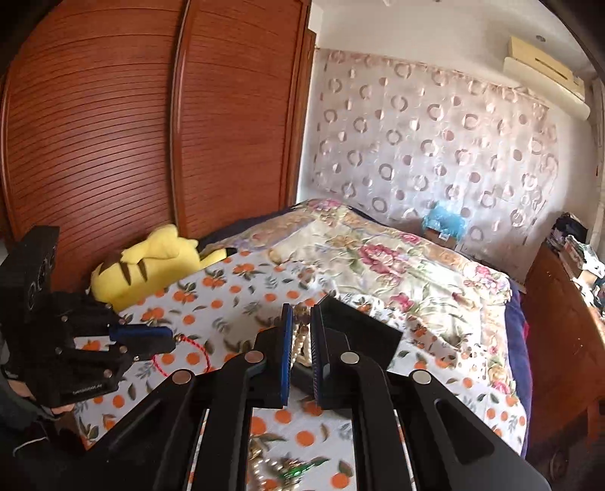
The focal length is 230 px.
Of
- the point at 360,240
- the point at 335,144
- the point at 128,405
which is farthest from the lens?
the point at 335,144

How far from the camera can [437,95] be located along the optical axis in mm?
1315

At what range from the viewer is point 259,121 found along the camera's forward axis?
100.9 cm

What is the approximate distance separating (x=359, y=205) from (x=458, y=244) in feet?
3.301

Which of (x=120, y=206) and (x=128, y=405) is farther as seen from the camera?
(x=120, y=206)

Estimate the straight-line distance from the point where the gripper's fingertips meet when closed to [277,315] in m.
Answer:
0.254

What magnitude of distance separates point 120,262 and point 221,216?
60.8 centimetres

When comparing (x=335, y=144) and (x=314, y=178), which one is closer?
(x=335, y=144)

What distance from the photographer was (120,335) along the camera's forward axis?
0.143 m

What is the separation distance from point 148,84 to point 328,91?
1801mm

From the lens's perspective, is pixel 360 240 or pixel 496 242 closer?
pixel 360 240

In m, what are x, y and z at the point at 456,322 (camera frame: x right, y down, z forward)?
(0.615, 0.270, 0.744)

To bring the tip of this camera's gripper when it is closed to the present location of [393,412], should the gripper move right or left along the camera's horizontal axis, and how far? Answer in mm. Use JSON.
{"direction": "right", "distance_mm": 25}

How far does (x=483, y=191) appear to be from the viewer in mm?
1435

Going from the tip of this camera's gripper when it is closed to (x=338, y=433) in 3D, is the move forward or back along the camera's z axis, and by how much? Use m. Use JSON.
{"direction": "forward", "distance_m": 0.086}

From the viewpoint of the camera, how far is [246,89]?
844 mm

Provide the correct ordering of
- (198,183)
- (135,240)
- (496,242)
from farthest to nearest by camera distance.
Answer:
(496,242)
(198,183)
(135,240)

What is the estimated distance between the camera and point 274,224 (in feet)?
3.785

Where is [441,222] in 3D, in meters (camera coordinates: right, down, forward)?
(1.187, -0.271, 1.709)

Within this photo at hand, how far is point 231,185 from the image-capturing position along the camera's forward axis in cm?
105.4

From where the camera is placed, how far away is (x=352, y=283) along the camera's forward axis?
904 millimetres

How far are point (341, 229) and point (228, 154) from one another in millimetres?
740

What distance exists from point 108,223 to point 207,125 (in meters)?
0.547

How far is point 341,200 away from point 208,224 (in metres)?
1.535

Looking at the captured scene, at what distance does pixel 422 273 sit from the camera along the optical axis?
102.7cm

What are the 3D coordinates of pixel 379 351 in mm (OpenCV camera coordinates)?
(113, 140, 303)

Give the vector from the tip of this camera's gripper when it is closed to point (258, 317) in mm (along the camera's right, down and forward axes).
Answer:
(-71, 66, 234)
